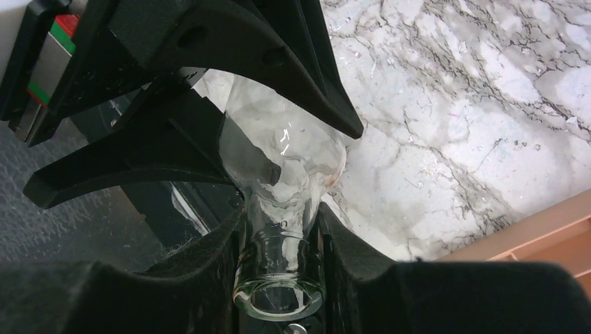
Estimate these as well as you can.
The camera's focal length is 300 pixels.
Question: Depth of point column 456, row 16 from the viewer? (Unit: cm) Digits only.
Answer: 29

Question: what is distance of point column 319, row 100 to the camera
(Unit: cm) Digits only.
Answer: 13

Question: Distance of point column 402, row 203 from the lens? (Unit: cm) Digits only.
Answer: 32

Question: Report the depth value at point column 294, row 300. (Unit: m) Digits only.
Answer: 0.10

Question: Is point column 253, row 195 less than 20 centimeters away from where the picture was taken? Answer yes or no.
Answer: yes

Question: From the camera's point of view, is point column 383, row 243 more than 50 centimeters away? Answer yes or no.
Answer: no

